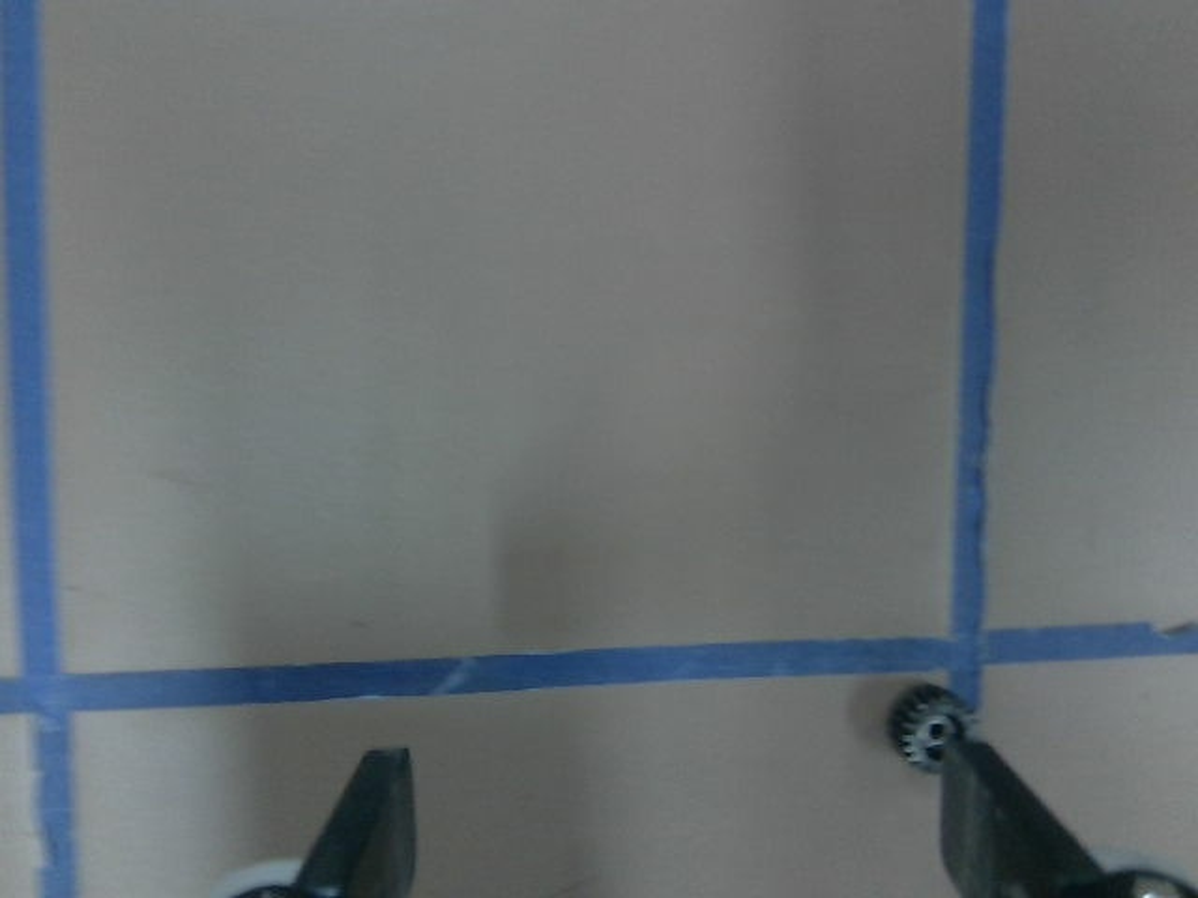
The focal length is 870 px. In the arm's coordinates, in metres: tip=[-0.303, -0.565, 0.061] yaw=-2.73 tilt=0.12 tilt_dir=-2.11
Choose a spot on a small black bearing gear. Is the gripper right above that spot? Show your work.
Small black bearing gear: pixel (929, 715)
Going straight down, the gripper lands at: (627, 654)
Error right in the image ≈ 0.081 m
Error up in the image ≈ -0.019 m
Image right, in the arm's axes = (cos(yaw), sin(yaw)) = (cos(-2.73), sin(-2.73)) = (-0.916, -0.400)
Image up, in the arm's axes = (-sin(yaw), cos(yaw)) = (0.400, -0.916)
Move = error right × image right + error up × image up = 0.081 × (-0.916, -0.400) + (-0.019) × (0.400, -0.916) = (-0.082, -0.015) m
Goal = tip + move = (-0.303, -0.565) + (-0.082, -0.015) = (-0.385, -0.580) m
Length of the move = √((-0.082)² + (-0.015)²) = 0.083 m
Lined up (within 0.02 m)? 0.083 ≥ 0.02, so no
